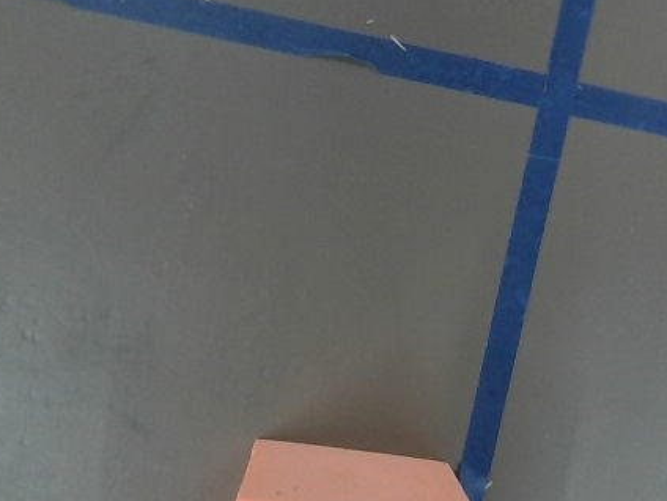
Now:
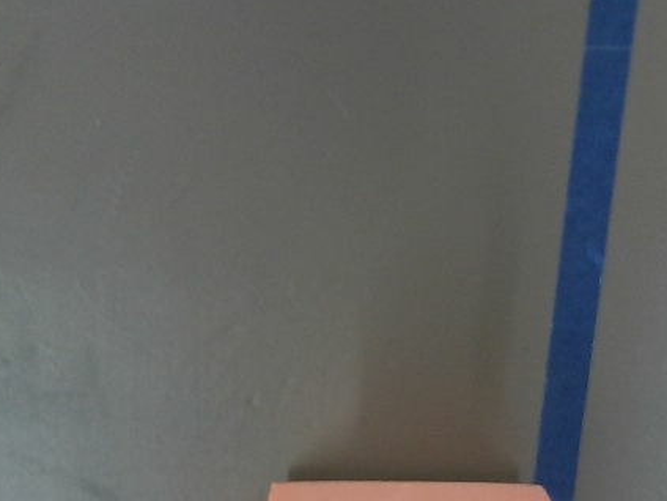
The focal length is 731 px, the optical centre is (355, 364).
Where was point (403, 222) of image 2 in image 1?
[390, 257]
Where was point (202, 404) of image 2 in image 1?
[225, 369]
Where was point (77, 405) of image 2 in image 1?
[132, 359]
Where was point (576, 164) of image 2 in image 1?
[515, 234]
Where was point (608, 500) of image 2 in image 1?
[513, 479]
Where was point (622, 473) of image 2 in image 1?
[525, 460]
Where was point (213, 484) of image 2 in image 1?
[224, 431]
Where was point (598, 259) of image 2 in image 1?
[523, 302]
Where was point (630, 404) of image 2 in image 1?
[535, 409]
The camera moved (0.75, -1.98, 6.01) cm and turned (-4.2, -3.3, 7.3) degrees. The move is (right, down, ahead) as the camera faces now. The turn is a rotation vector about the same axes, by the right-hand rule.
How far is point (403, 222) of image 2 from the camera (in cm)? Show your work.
In image 1: (390, 257)
Lens distortion: small
Without the rotation = (390, 257) rotated by (4.2, 3.3, -7.3) degrees = (415, 195)
Disparity in y = 195 - 222 = -27 px
Pixels from centre = 195 - 364 = -169 px
Depth = (focal length · move down - pixels from centre · move ahead) / disparity = (731 · (-1.98) - (-169) · 6.01) / (-27) = (-1447.38 - (-1015.69)) / (-27) = -431.69 / (-27) = 16.0 cm
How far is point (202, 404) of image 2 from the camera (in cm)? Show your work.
In image 1: (225, 369)
Lens distortion: small
Without the rotation = (225, 369) rotated by (4.2, 3.3, -7.3) degrees = (266, 329)
Disparity in y = 329 - 404 = -75 px
Pixels from centre = 329 - 364 = -35 px
Depth = (focal length · move down - pixels from centre · move ahead) / disparity = (731 · (-1.98) - (-35) · 6.01) / (-75) = (-1447.38 - (-210.35)) / (-75) = -1237.03 / (-75) = 16.5 cm
